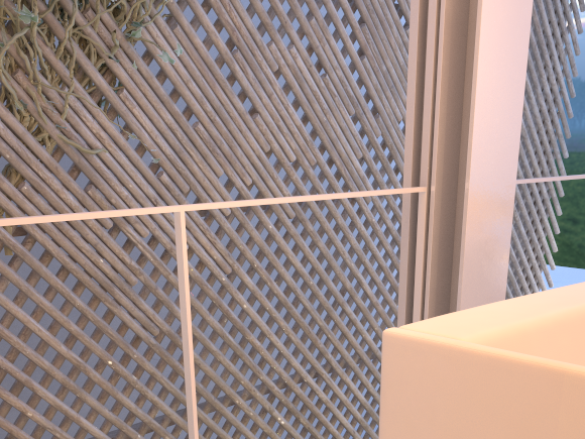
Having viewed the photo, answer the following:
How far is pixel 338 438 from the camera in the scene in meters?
3.97

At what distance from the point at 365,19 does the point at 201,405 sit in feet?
5.71

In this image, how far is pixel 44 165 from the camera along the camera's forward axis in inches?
109

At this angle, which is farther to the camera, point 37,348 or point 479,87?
point 37,348

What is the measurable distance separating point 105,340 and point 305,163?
160cm

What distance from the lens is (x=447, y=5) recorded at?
1650 mm

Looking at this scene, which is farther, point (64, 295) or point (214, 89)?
point (214, 89)

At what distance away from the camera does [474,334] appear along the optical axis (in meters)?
1.07

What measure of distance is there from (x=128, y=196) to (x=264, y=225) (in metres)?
0.70

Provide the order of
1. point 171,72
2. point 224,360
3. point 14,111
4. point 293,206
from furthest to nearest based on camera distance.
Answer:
point 293,206
point 224,360
point 171,72
point 14,111

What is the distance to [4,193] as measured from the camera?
2687 mm

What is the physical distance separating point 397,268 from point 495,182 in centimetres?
260

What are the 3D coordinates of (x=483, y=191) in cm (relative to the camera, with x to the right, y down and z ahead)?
(36, -5, 165)

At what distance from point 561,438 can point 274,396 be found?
2855mm

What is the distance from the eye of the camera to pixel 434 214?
1.68 meters

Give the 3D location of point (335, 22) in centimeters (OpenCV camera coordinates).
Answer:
(17, -74, 377)

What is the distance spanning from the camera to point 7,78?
8.71ft

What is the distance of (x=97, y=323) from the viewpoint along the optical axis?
114 inches

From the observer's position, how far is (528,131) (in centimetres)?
540

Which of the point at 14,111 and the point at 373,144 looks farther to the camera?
the point at 373,144

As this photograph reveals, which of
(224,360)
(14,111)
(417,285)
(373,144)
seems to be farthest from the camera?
(373,144)

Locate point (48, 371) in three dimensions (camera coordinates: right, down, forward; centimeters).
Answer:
(-81, 49, 275)

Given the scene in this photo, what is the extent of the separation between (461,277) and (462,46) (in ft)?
1.33
